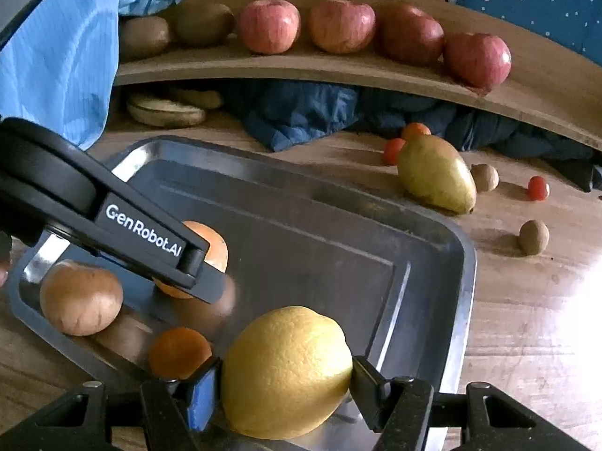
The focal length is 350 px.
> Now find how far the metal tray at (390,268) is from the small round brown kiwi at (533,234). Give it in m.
0.130
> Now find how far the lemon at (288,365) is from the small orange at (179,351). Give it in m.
0.076
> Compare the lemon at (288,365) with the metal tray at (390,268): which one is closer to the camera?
lemon
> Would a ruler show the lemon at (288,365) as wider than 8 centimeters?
No.
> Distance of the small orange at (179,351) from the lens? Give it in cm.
17.2
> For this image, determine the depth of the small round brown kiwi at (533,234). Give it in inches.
9.0
